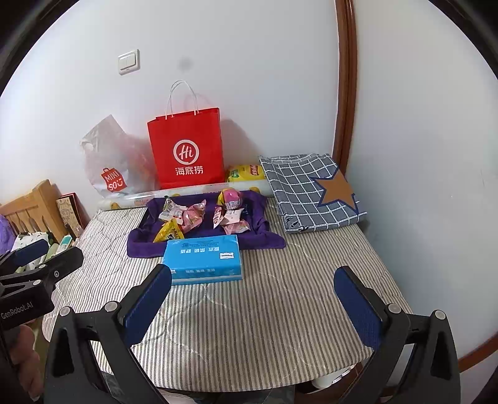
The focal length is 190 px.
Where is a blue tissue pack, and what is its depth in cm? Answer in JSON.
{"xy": [204, 259], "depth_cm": 34.3}
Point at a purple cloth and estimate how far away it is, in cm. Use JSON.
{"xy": [143, 244], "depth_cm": 39.3}
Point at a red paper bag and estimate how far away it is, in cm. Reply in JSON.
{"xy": [187, 149], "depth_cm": 54.6}
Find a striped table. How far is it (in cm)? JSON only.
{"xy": [265, 311], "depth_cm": 31.7}
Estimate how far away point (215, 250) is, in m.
0.36
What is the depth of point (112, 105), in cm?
49.2
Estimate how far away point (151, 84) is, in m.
0.49
